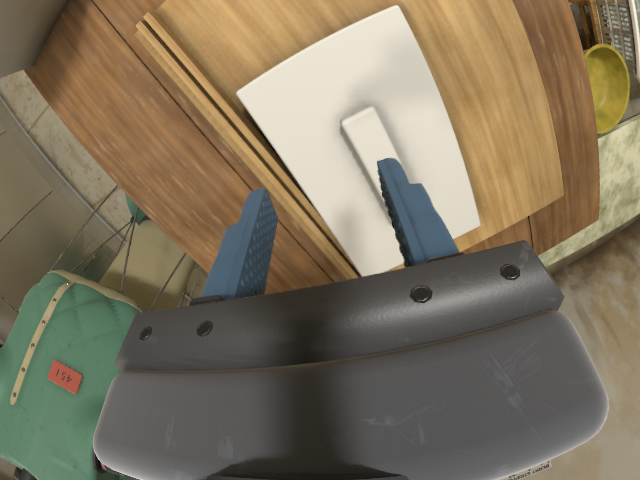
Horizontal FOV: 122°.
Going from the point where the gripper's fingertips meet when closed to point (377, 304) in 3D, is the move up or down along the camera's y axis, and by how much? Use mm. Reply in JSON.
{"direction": "down", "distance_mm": 39}

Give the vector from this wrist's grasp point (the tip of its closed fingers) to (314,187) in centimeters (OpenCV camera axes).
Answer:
(-0.8, -2.5, 13.2)

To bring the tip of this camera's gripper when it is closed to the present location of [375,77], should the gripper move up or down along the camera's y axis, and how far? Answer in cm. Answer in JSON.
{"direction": "up", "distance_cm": 11.1}

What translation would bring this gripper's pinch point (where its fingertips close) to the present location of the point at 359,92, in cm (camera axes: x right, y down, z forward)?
(3.1, -9.9, 8.0)

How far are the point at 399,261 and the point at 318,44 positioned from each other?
0.809ft

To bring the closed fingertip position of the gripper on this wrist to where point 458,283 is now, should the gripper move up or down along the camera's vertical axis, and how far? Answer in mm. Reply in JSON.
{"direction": "down", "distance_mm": 34}

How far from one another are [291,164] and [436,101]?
0.475 ft

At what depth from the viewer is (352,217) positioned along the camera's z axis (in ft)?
1.00

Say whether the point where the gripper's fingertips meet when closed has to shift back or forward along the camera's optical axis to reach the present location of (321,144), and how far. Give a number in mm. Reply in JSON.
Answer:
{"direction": "forward", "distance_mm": 107}

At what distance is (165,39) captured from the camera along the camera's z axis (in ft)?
0.67

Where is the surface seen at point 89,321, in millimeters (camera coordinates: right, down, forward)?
(-445, 157, 445)

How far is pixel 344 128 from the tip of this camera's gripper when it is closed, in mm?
109

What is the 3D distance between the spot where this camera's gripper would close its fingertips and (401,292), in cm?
9.8

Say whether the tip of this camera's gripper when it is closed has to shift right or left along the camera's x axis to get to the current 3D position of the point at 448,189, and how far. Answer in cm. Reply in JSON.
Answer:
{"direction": "right", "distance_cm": 13.1}

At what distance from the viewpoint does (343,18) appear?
21.3cm

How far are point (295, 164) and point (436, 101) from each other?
14.2 cm

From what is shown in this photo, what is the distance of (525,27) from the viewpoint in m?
0.20

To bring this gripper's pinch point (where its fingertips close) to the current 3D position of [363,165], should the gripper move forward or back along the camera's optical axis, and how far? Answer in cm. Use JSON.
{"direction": "forward", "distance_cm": 10.8}

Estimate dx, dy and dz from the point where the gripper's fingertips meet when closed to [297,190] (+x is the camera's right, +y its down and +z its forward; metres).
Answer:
(-0.025, -0.025, 0.154)

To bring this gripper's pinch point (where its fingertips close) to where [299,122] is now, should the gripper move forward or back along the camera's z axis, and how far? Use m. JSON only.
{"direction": "forward", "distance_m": 0.094}
